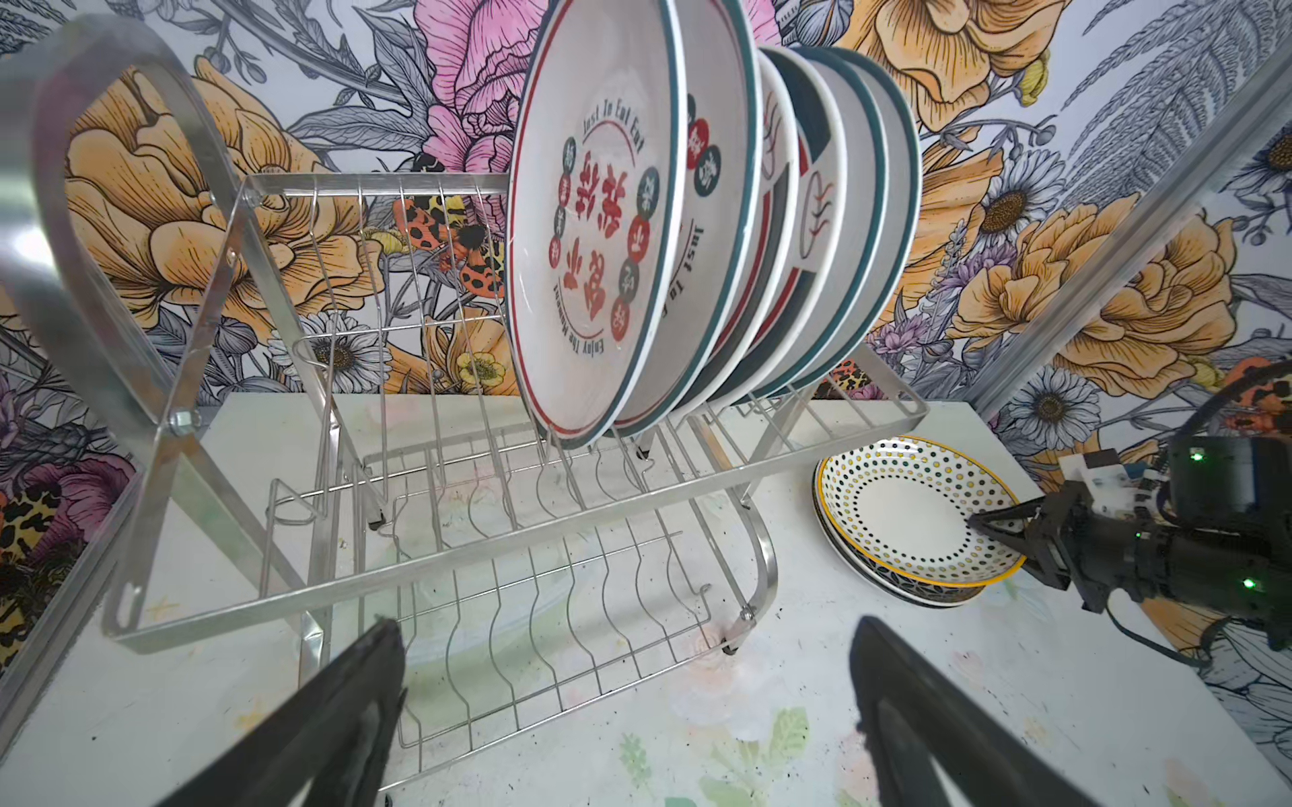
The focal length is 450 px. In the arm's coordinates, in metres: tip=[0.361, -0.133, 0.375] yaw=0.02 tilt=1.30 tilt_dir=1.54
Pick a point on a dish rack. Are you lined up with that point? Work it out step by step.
Dish rack: at (554, 567)
Spot straight below the gripper: below the image
Gap right in the image ≈ -0.017 m
Gap up in the image ≈ 0.201 m
Image right, in the arm's axes = (cos(yaw), sin(yaw)) = (cos(0.02), sin(0.02)) = (1.000, 0.020)
Image up, in the arm's axes = (-sin(yaw), cos(yaw)) = (-0.020, 1.000)
Move = gap right × image right + gap up × image up = -0.017 × (1.000, 0.020) + 0.201 × (-0.020, 1.000) = (-0.021, 0.201) m
Target = tip + move = (0.361, -0.133) + (-0.021, 0.201) = (0.340, 0.068) m
Distance to move = √((-0.021)² + 0.201²) = 0.202 m
Lined up (within 0.02 m)? 0.202 ≥ 0.02, so no
